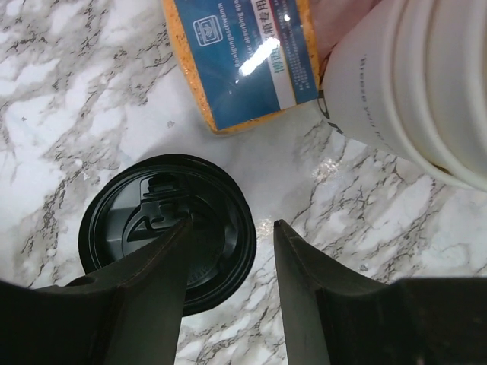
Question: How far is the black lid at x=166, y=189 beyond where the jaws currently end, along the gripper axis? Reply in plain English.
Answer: Approximately 0.9 inches.

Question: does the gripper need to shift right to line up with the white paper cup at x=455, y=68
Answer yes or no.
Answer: Yes

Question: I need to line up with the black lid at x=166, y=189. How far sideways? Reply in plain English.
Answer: Estimate: 1.5 inches left.

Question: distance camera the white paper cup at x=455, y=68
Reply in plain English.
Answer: About 2.5 inches from the camera.

